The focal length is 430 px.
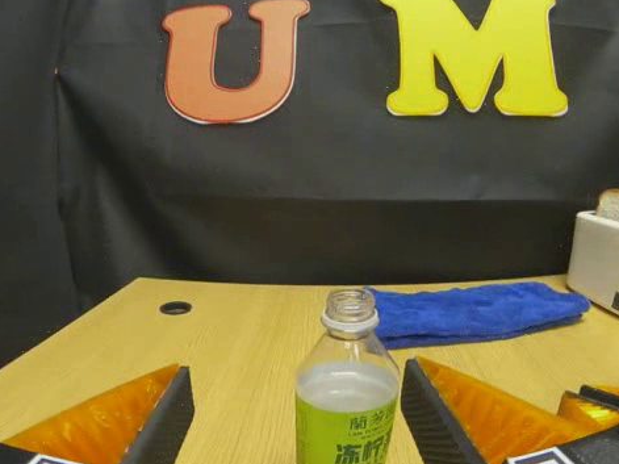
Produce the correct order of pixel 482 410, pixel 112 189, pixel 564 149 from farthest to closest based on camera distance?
1. pixel 112 189
2. pixel 564 149
3. pixel 482 410

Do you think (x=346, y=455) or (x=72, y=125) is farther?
(x=72, y=125)

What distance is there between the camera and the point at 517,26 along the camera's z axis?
61.3 cm

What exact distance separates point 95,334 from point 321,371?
1.459 feet

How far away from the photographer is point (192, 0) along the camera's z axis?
70.4 cm

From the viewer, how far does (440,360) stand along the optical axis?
1.568ft

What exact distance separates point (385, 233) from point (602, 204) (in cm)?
40.3

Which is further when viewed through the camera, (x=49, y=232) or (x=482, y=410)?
(x=49, y=232)

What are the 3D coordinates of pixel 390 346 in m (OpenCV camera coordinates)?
(0.104, 0.167, 0.513)

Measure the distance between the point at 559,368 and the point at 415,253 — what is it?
1.194 feet

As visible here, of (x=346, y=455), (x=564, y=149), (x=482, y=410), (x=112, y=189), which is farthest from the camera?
(x=112, y=189)

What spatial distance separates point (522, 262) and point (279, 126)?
53.6 cm

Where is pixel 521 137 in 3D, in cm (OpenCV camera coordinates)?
(37.6, -18.1, 65.8)

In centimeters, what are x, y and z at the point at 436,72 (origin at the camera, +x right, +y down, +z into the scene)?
(22.3, -30.6, 65.2)

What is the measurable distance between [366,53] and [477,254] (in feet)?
1.488

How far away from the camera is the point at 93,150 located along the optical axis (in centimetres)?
77.2

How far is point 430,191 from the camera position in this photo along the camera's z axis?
27.11 inches

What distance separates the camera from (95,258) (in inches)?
32.24

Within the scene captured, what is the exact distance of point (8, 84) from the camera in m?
0.604

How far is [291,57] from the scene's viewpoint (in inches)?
27.28

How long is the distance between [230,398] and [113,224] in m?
0.565

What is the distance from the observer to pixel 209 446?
1.035 feet
